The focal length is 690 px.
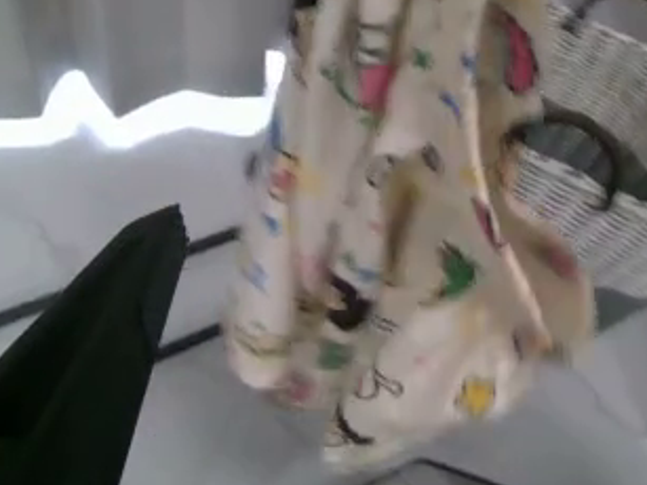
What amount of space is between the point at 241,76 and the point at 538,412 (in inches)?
31.06

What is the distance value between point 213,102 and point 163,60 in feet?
0.361

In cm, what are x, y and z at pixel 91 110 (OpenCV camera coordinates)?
(-38.4, -22.0, 118.9)

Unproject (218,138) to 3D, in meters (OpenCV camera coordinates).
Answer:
(-0.179, -0.180, 1.212)

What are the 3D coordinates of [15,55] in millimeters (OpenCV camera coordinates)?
(-464, -283, 1087)

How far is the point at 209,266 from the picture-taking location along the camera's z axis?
1067 millimetres

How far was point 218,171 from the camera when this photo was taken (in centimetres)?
117.6

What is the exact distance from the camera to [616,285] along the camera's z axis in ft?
2.494

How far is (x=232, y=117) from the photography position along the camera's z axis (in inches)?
48.98

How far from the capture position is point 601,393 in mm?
1060

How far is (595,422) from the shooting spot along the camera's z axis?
1.030 m

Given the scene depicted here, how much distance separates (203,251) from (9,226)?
27.9 cm

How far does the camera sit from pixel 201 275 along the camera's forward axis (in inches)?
41.56

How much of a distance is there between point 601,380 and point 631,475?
152 mm

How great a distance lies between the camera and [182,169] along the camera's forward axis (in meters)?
1.160

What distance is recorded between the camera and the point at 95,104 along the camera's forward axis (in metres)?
1.197

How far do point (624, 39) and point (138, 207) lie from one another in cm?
74.9

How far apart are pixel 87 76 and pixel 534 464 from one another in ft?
3.109
